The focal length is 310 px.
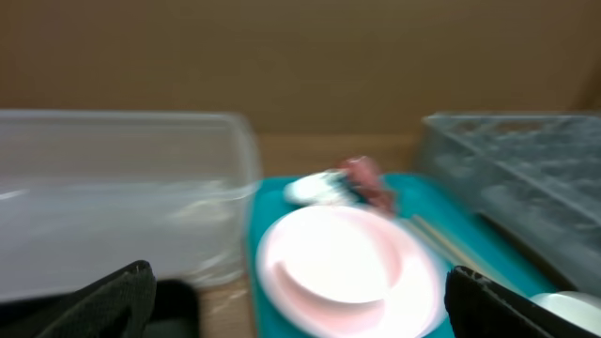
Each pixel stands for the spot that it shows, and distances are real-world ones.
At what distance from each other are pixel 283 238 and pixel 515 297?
0.230 metres

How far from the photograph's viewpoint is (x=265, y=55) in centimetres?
55.7

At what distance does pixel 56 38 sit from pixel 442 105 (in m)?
0.755

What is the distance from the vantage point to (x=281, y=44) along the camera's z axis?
0.555 meters

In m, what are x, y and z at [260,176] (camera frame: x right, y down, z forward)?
(-0.064, 0.011, 0.480)

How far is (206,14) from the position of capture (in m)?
0.502

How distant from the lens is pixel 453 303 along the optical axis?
9.1cm

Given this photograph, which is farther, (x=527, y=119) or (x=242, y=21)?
(x=527, y=119)

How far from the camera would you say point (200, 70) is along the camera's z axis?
0.544 metres

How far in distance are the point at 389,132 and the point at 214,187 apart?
0.450 meters

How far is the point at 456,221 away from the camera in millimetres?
428

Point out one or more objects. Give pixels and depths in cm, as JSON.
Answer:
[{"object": "plate", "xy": [343, 268], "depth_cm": 27.1}]

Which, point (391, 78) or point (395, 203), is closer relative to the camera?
point (395, 203)

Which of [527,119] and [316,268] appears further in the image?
[527,119]

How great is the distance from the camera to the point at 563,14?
2.199 ft

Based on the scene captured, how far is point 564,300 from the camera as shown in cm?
22.2

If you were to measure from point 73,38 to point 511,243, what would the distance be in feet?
2.306

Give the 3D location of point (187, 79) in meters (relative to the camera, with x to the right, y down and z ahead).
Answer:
(-0.205, -0.163, 0.546)
